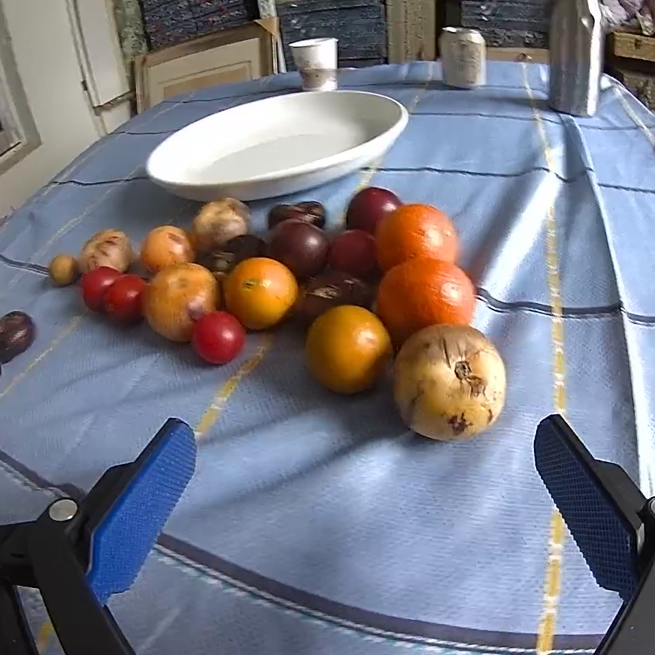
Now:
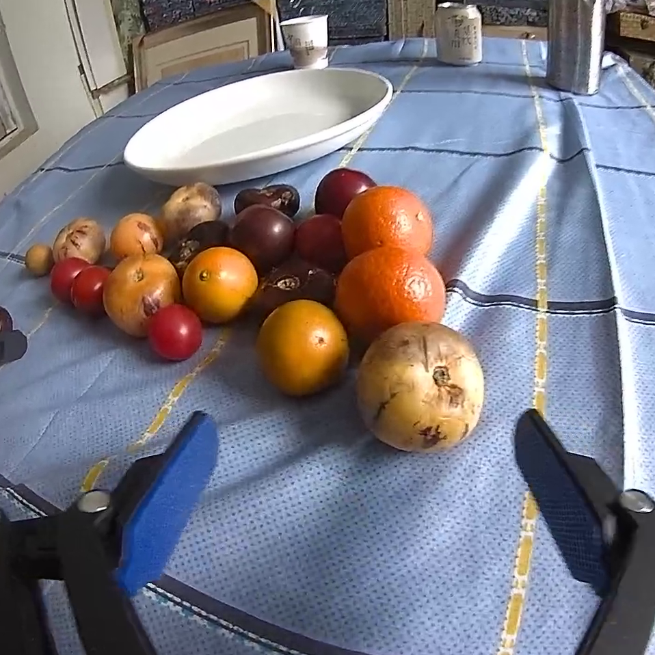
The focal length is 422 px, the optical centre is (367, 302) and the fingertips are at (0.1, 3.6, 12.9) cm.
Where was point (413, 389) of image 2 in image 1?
[436, 384]
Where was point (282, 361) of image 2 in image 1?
[333, 361]
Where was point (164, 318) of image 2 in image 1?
[208, 324]
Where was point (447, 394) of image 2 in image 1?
[468, 385]
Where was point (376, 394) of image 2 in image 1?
[406, 391]
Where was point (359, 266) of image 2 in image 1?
[398, 275]
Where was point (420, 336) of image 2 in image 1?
[440, 337]
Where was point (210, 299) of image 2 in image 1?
[254, 306]
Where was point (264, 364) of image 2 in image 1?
[312, 365]
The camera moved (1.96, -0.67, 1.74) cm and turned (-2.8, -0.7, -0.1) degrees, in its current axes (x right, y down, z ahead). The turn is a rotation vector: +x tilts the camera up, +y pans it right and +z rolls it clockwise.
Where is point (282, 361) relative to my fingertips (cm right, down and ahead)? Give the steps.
In image 1: (333, 361)
Lens distortion: small
Corrected for the turn = (333, 361) rotated by (2.8, 0.7, 0.1) degrees = (338, 340)
Parallax in x = 338 - 282 = 56 px
Pixels from centre = 338 - 367 = -29 px
Depth = (focal length * move right - pixels from centre * move ahead) / parallax = (422 * 1.96 - (-29) * 1.74) / 56 = (827.12 - (-50.46)) / 56 = 877.58 / 56 = 15.7 cm
Right of the camera = (x - centre x) * depth / focal length = (282 - 367) * 15.7 / 422 = -3.2 cm
Down from the camera = (y - centre y) * depth / focal length = (361 - 302) * 15.7 / 422 = 2.2 cm
Offset = (right, down, depth) - fingertips = (-3.2, 2.2, 15.7) - (0.1, 3.6, 12.9) = (-3.3, -1.4, 2.8) cm
Would the fingertips close on that exact spot? no
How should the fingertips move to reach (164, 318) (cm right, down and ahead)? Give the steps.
In image 1: (208, 324)
Lens distortion: too large to triangulate
Depth by eye ~ 17.9 cm
Right of the camera ~ -9.4 cm
Down from the camera ~ 0.8 cm
Offset = (right, down, depth) - fingertips = (-9.4, 0.8, 17.9) - (0.1, 3.6, 12.9) = (-9.5, -2.8, 5.0) cm
Would the fingertips close on that exact spot? no
